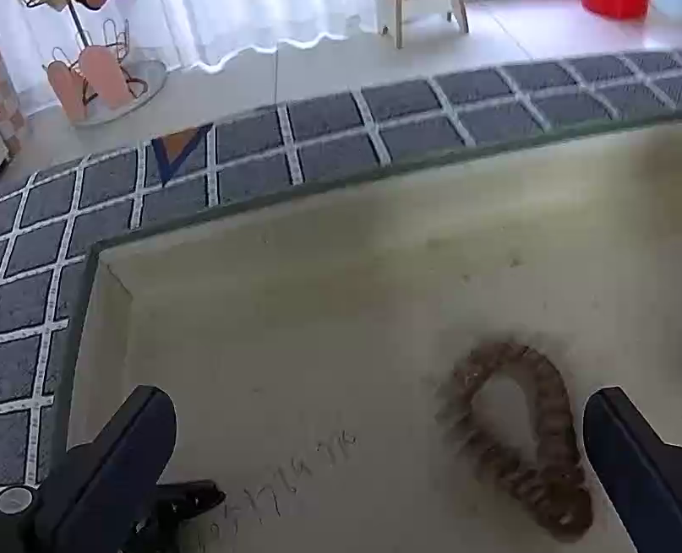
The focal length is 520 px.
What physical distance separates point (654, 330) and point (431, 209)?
96 millimetres

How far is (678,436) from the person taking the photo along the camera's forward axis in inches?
5.22

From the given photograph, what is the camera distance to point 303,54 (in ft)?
5.158

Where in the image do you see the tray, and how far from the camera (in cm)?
(287, 308), 19.4 cm

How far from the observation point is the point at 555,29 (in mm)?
1460

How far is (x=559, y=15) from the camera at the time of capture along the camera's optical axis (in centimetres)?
152.2

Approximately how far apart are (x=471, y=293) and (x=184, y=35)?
1690 mm

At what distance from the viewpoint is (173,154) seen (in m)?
0.281

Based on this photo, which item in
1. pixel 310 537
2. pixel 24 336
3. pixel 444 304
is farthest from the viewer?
pixel 24 336

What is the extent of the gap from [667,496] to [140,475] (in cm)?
9.8

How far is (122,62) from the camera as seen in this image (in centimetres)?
156.5

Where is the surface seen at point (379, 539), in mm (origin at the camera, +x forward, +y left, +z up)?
(134, -10, -75)

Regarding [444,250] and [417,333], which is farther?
[444,250]

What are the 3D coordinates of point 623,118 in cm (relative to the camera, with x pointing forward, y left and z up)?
(19.3, -12.0, 6.7)

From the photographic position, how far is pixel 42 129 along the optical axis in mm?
1581

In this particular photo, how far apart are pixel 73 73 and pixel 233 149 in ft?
4.760

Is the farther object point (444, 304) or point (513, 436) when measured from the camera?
point (444, 304)

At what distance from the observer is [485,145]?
0.636 feet
